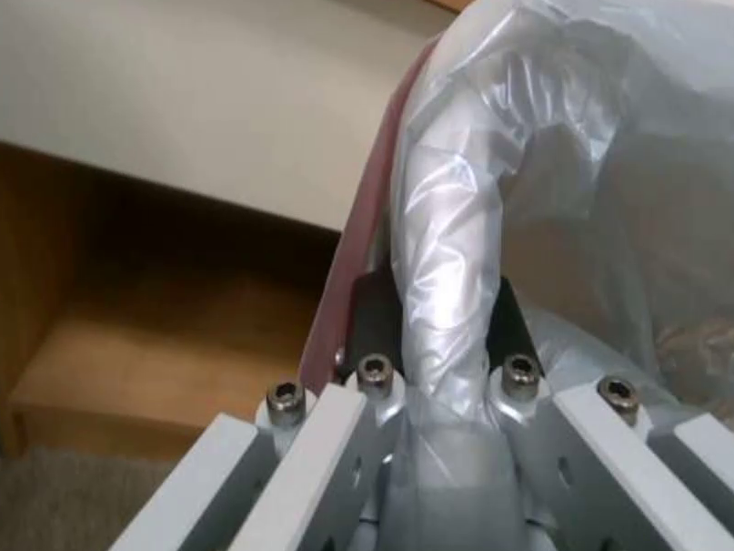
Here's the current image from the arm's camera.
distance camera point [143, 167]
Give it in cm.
Maybe 30.6 centimeters.
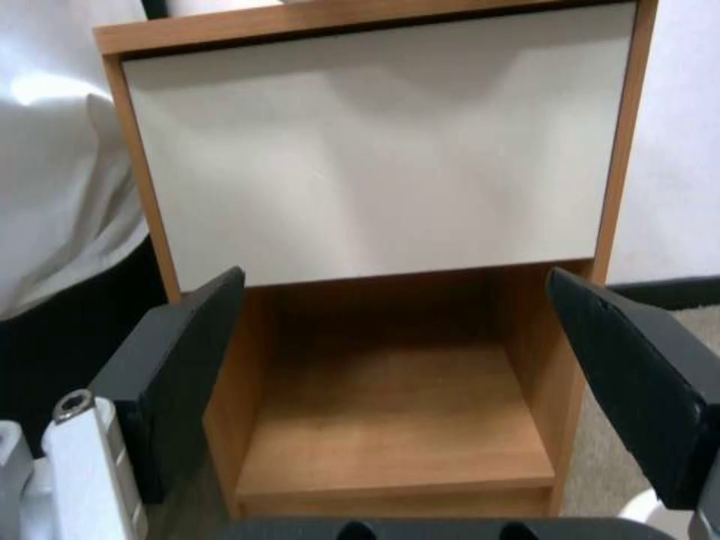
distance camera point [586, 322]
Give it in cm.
Maybe 10.2 centimeters.
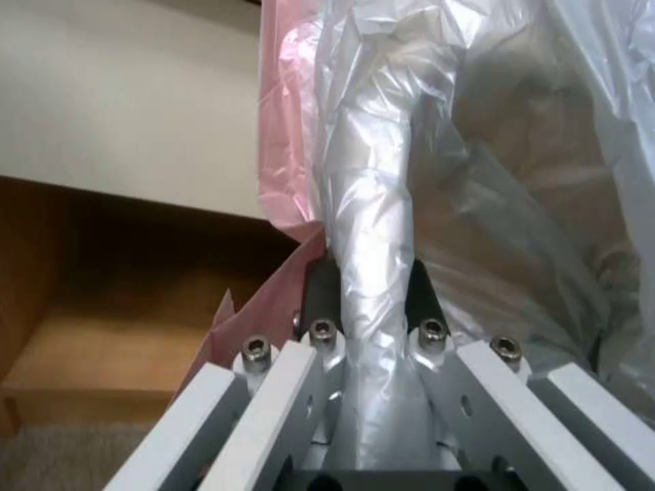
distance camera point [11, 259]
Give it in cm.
Maybe 36.8 centimeters.
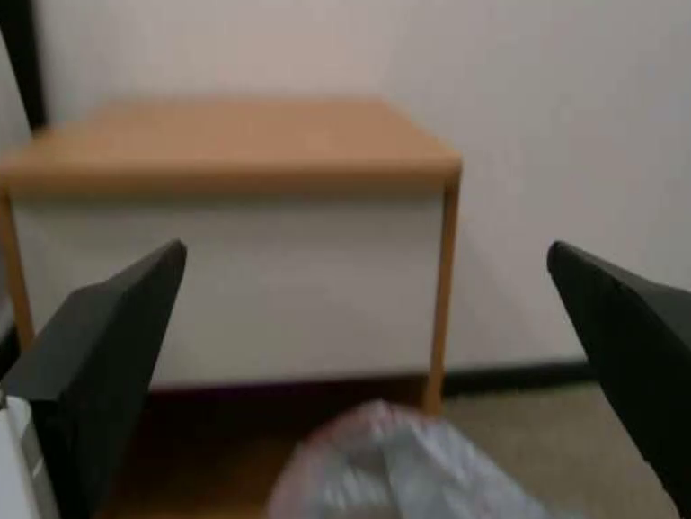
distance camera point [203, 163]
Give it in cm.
Maybe 33.4 centimeters.
